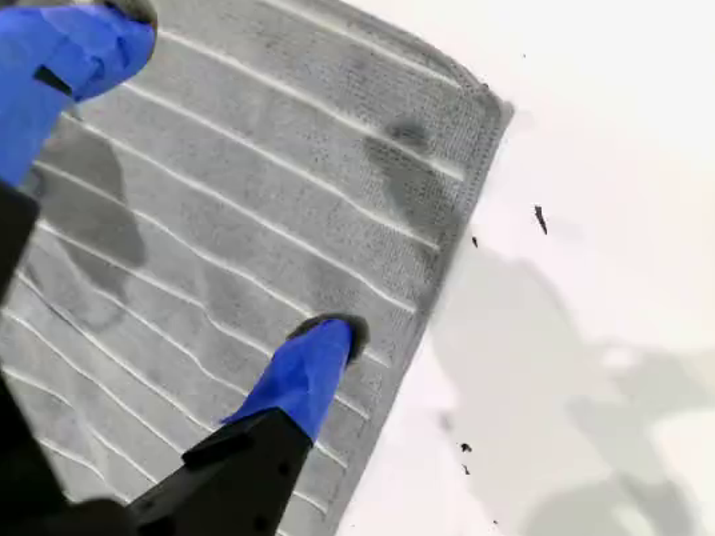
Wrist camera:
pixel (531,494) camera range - 0.199m
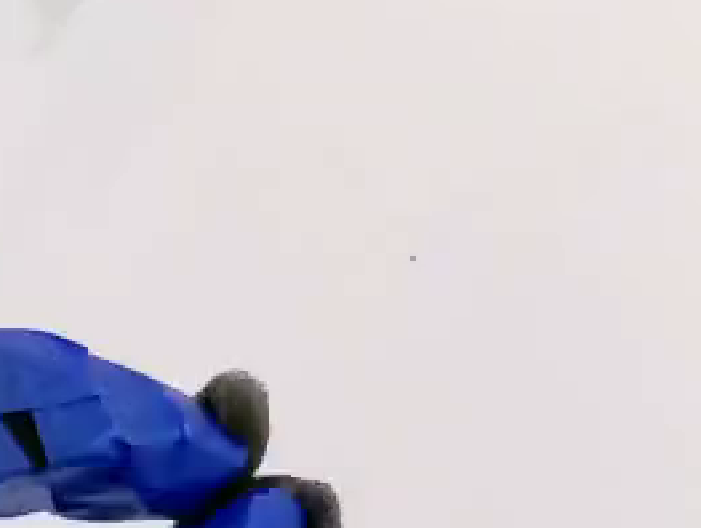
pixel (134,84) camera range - 0.261m
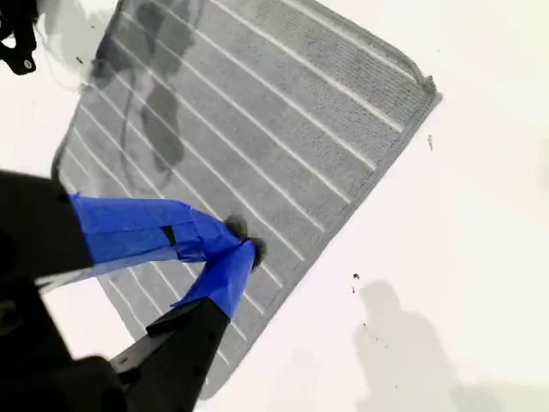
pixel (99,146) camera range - 0.376m
